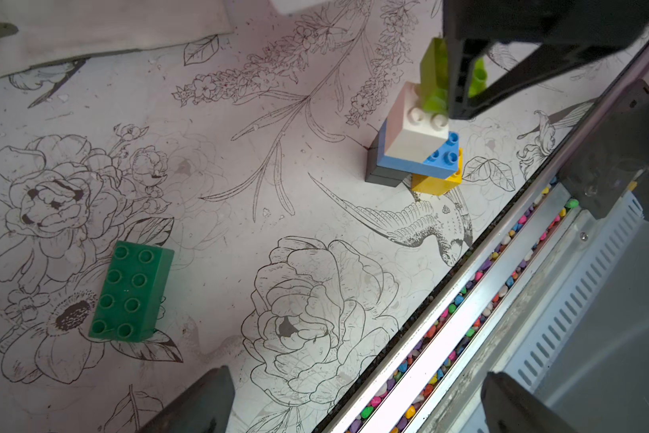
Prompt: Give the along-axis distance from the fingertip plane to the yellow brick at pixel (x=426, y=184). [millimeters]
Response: 182 mm.

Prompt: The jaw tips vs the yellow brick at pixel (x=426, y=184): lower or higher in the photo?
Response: Lower.

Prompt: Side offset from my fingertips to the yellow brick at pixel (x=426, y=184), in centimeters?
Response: Right 6.2 cm.

